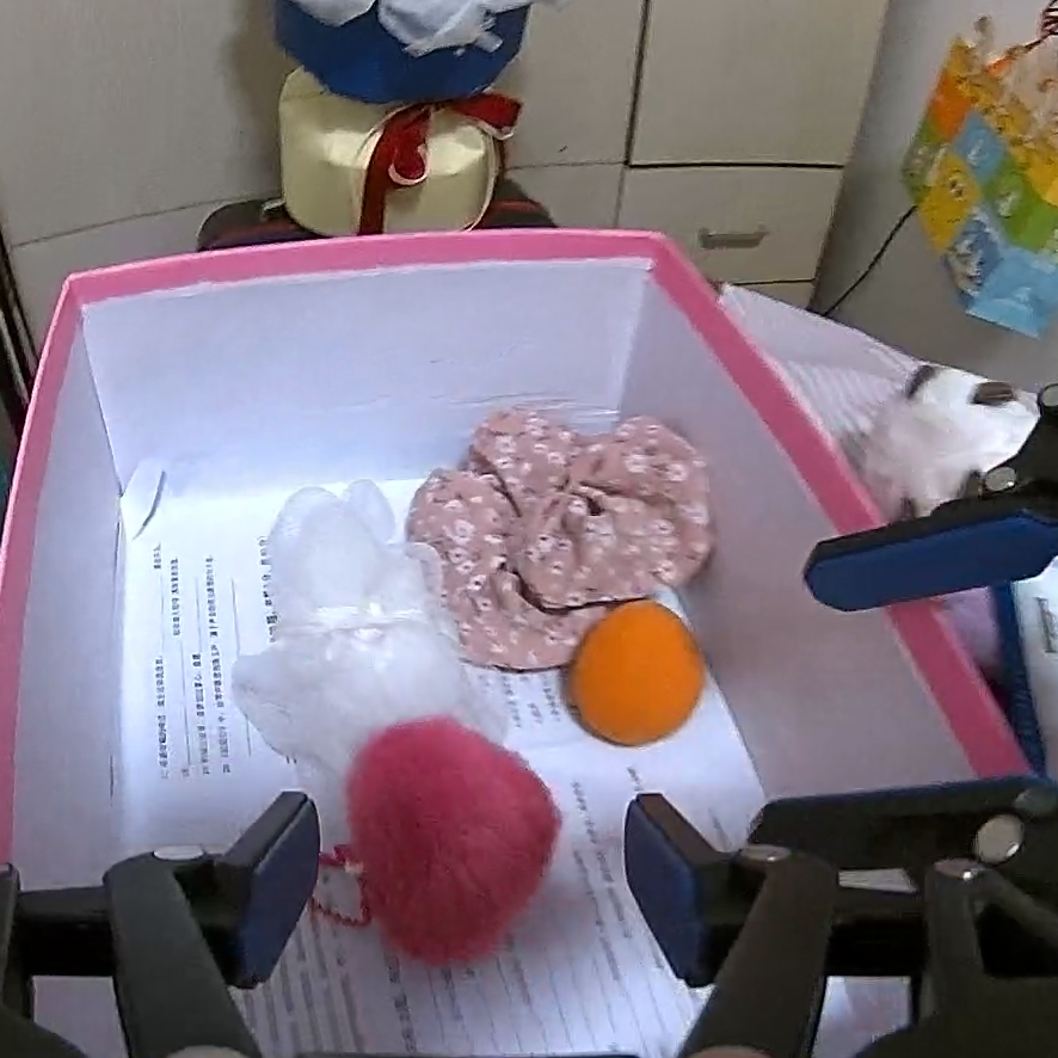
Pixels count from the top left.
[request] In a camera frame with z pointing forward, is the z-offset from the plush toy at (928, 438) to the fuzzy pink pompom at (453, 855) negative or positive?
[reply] negative
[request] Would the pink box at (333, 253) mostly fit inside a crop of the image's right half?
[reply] no
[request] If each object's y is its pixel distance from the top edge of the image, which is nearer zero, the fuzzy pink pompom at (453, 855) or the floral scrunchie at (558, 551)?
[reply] the floral scrunchie
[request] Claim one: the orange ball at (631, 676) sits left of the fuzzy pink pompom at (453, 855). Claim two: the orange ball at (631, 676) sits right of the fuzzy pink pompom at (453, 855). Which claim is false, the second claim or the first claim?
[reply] the first claim
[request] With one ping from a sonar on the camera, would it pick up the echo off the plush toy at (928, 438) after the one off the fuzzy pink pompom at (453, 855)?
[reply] yes
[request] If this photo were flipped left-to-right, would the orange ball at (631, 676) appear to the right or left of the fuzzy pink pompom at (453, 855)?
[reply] left
